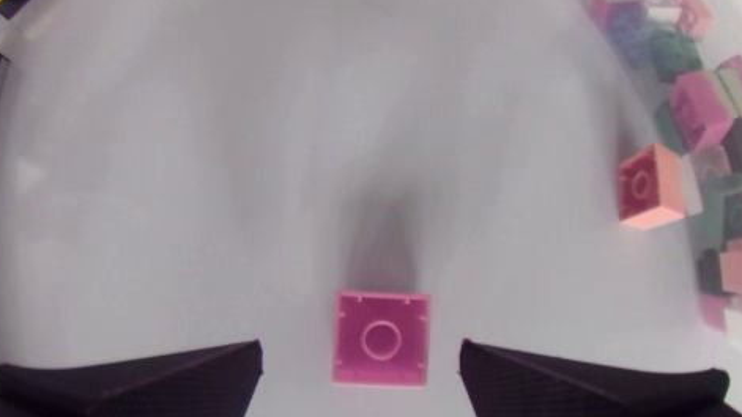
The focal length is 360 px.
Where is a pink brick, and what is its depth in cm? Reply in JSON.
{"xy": [382, 320], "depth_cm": 12.0}
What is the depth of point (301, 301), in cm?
14.1
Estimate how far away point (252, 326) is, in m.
0.14
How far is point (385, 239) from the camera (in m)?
0.14
